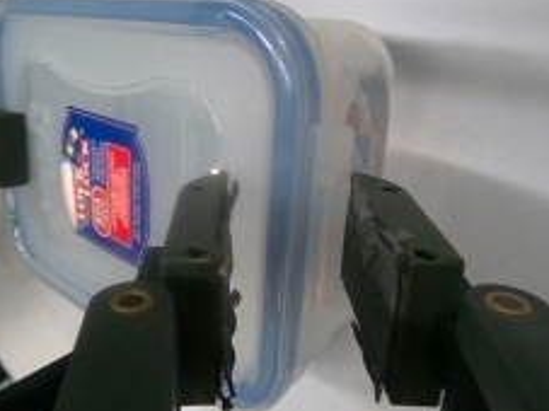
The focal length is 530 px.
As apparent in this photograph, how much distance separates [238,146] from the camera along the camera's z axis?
89 millimetres

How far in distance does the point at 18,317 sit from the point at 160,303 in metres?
0.221

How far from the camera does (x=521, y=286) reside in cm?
13.1

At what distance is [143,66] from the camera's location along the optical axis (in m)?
0.099

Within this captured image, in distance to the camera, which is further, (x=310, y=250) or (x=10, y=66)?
(x=10, y=66)

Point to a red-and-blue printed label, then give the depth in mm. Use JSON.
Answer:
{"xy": [102, 184], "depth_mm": 124}

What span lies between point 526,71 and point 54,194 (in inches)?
5.32

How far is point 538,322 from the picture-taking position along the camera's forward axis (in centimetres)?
6.7

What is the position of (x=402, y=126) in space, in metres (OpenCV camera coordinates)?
(0.038, -0.024, 0.160)

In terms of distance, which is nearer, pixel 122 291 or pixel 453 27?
pixel 122 291

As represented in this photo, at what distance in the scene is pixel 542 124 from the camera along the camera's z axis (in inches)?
5.42

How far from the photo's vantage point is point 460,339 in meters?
0.070

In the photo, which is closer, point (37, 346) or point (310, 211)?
point (310, 211)

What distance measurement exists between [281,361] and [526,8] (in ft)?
0.390

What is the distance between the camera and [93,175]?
0.414ft

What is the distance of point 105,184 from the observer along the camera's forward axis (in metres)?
0.123

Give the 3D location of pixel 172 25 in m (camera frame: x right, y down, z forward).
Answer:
(-0.018, -0.032, 0.092)
